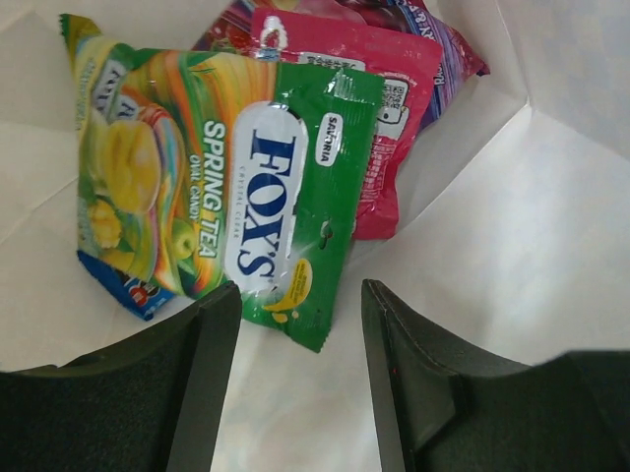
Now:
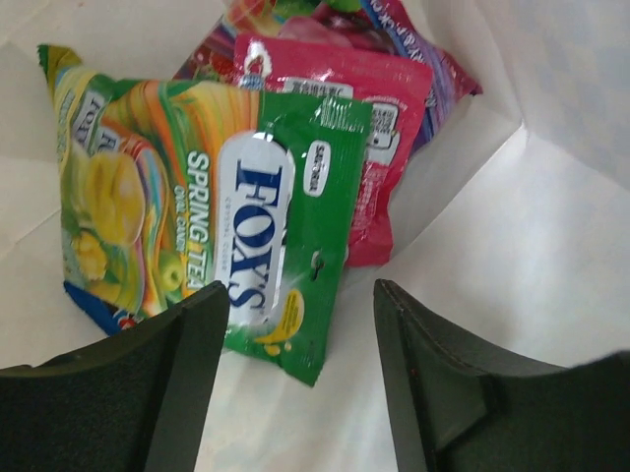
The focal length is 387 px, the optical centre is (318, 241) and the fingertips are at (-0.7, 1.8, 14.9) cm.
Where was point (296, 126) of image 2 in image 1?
[311, 98]
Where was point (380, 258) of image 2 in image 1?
[386, 231]
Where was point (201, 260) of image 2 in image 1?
[213, 228]
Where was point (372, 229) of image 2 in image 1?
[380, 202]
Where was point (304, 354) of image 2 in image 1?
[311, 322]
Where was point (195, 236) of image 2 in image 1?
[208, 204]
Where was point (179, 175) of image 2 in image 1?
[195, 144]
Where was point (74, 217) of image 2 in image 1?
[90, 185]
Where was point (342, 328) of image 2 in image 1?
[348, 297]
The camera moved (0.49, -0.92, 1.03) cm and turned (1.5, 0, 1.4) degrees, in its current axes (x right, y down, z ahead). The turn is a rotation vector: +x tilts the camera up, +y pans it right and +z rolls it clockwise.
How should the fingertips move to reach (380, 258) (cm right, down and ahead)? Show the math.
In image 1: (386, 231)
Lens distortion: small
Corrected for the turn = (386, 231) rotated by (-1.5, 0, -1.4) degrees = (386, 239)
Shift in y = 239 − 258 = -19 px
Pixels from centre = 239 − 241 = -2 px
Depth = (focal length × move down − pixels from centre × move ahead) ÷ shift = (387 × (-0.92) − (-2) × 1.03) ÷ (-19) = (-356.04 − (-2.06)) ÷ (-19) = -353.98 ÷ (-19) = 18.6 cm
Right of the camera = (x − centre x) × depth ÷ focal length = (380 − 318) × 18.6 ÷ 387 = 3.0 cm
Down from the camera = (y − centre y) × depth ÷ focal length = (258 − 241) × 18.6 ÷ 387 = 0.8 cm
Offset = (right, down, depth) − fingertips = (3.0, 0.8, 18.6) − (-0.7, 1.8, 14.9) = (3.7, -1.0, 3.7) cm
Between the fingers? no
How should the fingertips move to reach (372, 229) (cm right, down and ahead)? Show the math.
In image 1: (380, 202)
Lens distortion: small
Corrected for the turn = (380, 202) rotated by (-1.5, 0, -1.4) degrees = (379, 211)
Shift in y = 211 − 229 = -18 px
Pixels from centre = 211 − 241 = -30 px
Depth = (focal length × move down − pixels from centre × move ahead) ÷ shift = (387 × (-0.92) − (-30) × 1.03) ÷ (-18) = (-356.04 − (-30.9)) ÷ (-18) = -325.14 ÷ (-18) = 18.1 cm
Right of the camera = (x − centre x) × depth ÷ focal length = (372 − 318) × 18.1 ÷ 387 = 2.5 cm
Down from the camera = (y − centre y) × depth ÷ focal length = (229 − 241) × 18.1 ÷ 387 = -0.6 cm
Offset = (right, down, depth) − fingertips = (2.5, -0.6, 18.1) − (-0.7, 1.8, 14.9) = (3.2, -2.4, 3.2) cm
Between the fingers? no
